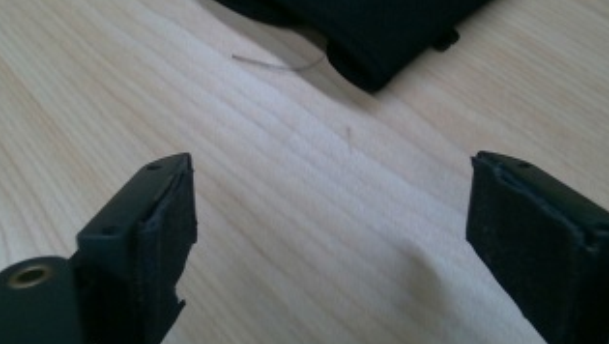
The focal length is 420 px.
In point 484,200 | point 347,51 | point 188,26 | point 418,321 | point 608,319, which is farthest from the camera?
point 188,26

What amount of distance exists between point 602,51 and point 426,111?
77 millimetres

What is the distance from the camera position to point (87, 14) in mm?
160

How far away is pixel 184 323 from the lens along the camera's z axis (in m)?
0.113

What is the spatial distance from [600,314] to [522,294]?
14 millimetres

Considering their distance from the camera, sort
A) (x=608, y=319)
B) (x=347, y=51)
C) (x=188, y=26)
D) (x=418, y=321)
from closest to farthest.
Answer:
(x=608, y=319)
(x=418, y=321)
(x=347, y=51)
(x=188, y=26)

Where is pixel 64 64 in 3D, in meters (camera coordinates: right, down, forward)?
(-0.088, -0.039, 0.149)

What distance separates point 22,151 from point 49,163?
0.011 m

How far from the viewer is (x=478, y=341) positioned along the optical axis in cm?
11.4

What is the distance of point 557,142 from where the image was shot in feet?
0.461

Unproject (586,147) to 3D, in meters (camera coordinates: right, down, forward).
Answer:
(0.093, -0.008, 0.140)

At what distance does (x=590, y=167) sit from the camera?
0.449ft

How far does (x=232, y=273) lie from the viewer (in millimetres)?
119

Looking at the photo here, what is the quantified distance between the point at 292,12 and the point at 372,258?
0.086m

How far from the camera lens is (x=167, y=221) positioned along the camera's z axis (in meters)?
0.076

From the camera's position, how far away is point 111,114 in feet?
0.459

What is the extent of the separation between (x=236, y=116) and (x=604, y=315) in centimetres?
11.0

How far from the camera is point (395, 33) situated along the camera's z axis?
140 millimetres

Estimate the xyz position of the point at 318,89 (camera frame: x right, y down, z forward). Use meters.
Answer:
(0.005, -0.029, 0.147)

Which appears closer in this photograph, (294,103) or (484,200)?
(484,200)

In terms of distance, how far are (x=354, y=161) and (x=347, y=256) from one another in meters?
0.031

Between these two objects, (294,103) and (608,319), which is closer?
(608,319)
